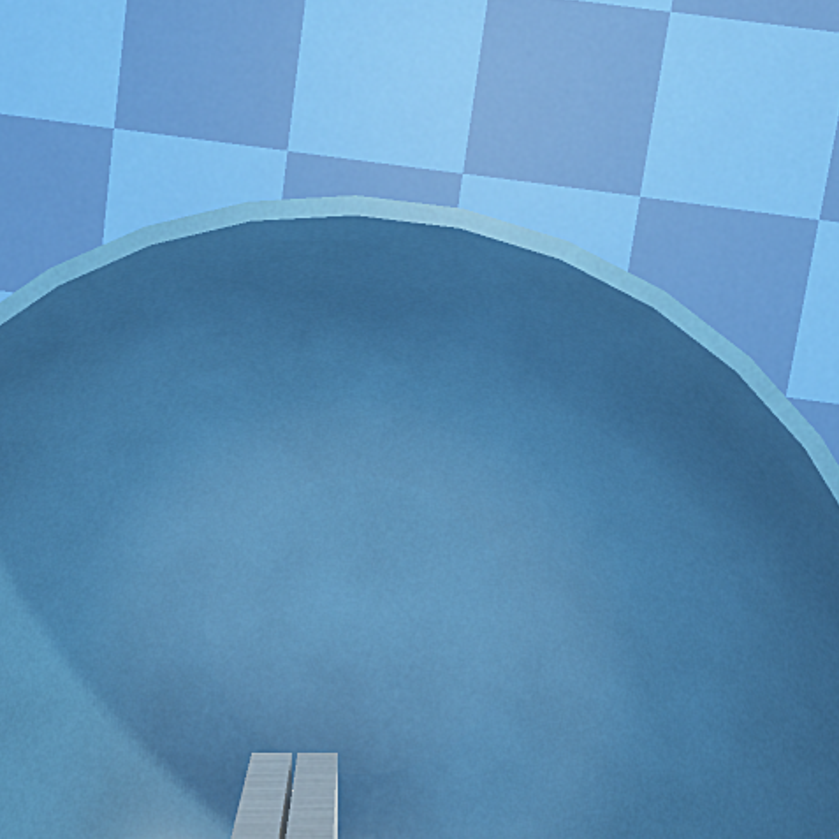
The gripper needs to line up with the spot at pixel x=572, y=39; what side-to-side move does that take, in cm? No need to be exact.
6 centimeters to the right
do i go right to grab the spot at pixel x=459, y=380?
Yes
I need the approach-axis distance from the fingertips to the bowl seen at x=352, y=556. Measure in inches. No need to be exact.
Roughly 3 inches
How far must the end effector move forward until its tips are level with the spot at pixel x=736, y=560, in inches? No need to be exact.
Roughly 2 inches
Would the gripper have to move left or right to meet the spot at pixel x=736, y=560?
Right
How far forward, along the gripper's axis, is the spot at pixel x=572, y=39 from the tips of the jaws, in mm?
Roughly 91 millimeters
